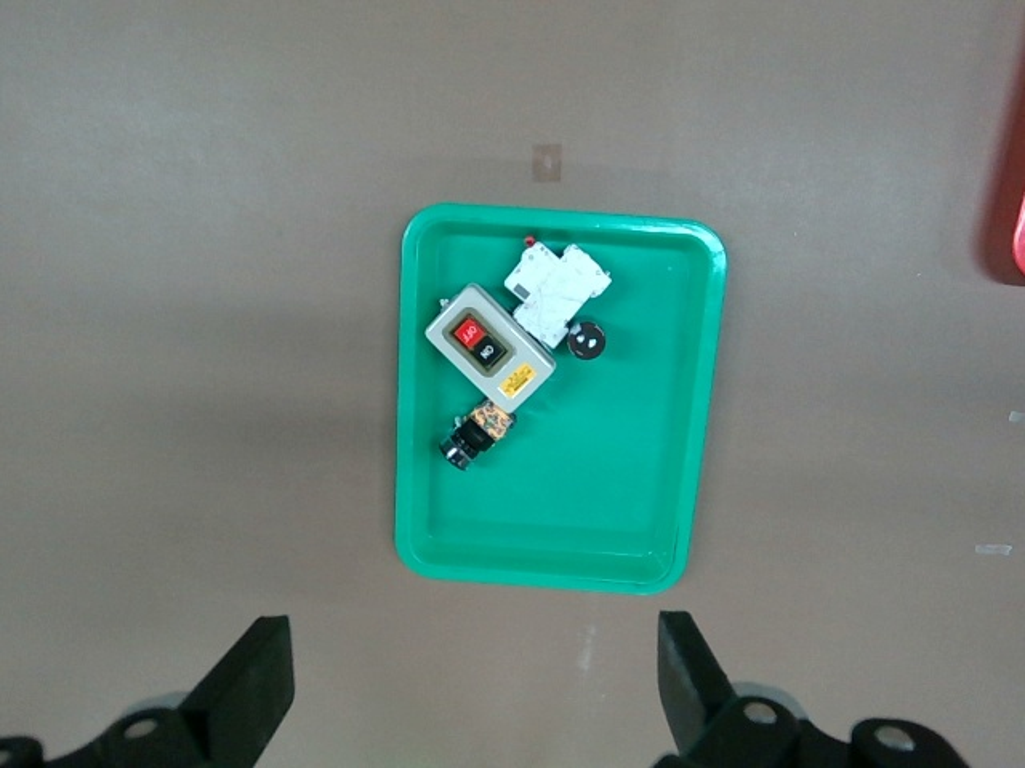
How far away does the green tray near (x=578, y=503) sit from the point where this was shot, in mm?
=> Depth: 576 millimeters.
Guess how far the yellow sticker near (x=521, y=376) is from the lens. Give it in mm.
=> About 500 millimeters from the camera.
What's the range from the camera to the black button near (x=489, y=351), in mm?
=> 493 millimeters or so.
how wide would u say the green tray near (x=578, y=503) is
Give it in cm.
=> Around 25.9 centimeters across.
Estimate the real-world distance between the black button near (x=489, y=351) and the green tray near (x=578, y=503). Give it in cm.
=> Looks like 17.8 centimeters.
